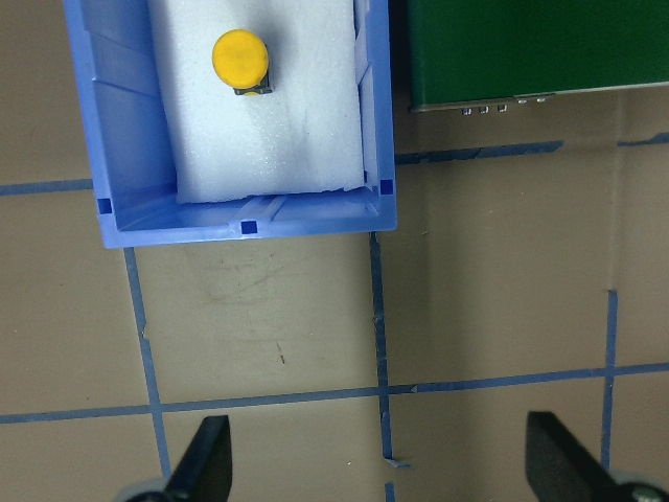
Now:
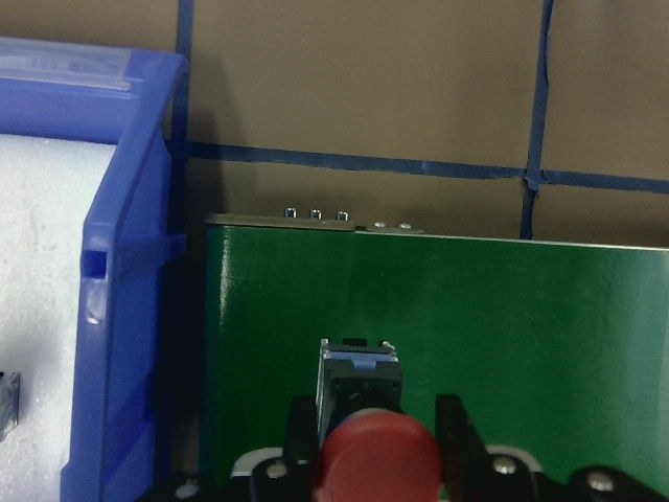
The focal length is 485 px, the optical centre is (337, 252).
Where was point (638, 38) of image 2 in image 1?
out of view
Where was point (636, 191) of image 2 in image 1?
out of view
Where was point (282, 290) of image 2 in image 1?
out of view
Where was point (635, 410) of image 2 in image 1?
out of view
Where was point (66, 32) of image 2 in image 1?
out of view
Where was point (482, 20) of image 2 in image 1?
out of view
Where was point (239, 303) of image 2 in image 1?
out of view
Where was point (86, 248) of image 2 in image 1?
out of view
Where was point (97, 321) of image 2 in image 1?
out of view
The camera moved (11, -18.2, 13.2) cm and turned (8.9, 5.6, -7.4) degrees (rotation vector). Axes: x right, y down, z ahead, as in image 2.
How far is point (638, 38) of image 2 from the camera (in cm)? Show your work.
Same point in image 1: out of view, so can't triangulate
Estimated depth ≈ 34.2 cm
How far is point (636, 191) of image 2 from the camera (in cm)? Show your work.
Same point in image 1: out of view, so can't triangulate
Estimated depth ≈ 35.1 cm
